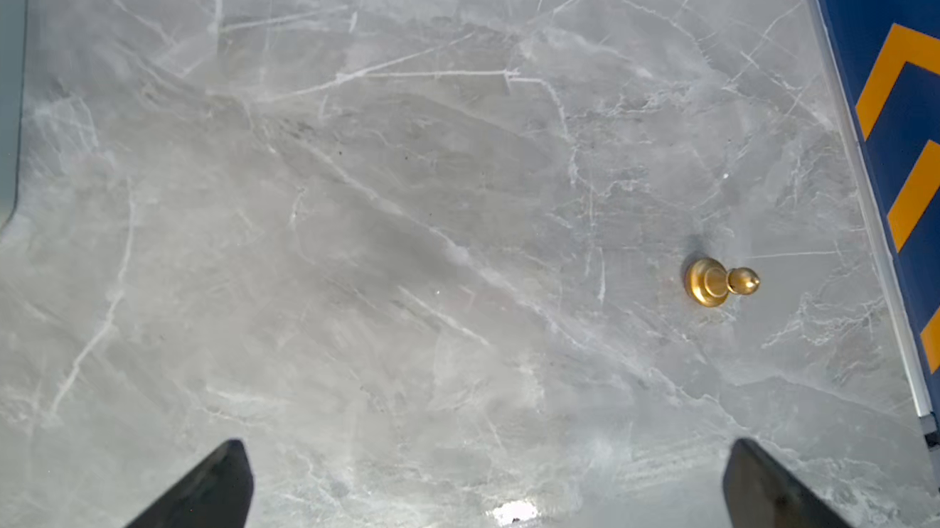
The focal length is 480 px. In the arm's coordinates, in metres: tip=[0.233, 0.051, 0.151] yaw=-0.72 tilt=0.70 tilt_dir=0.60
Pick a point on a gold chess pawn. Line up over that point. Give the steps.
Gold chess pawn: at (717, 282)
Going straight down, the gripper lands at: (429, 368)
Error right in the image ≈ 0.155 m
Error up in the image ≈ 0.040 m
Image right, in the arm's axes = (cos(yaw), sin(yaw)) = (cos(-0.72), sin(-0.72)) = (0.752, -0.659)
Image up, in the arm's axes = (-sin(yaw), cos(yaw)) = (0.659, 0.752)
Move = error right × image right + error up × image up = 0.155 × (0.752, -0.659) + 0.040 × (0.659, 0.752) = (0.143, -0.072) m
New position = tip + move = (0.233, 0.051) + (0.143, -0.072) = (0.376, -0.021) m
Distance to move = √(0.143² + (-0.072)²) = 0.160 m
Lined up before the move (within 0.02 m)? 0.160 ≥ 0.02, so no
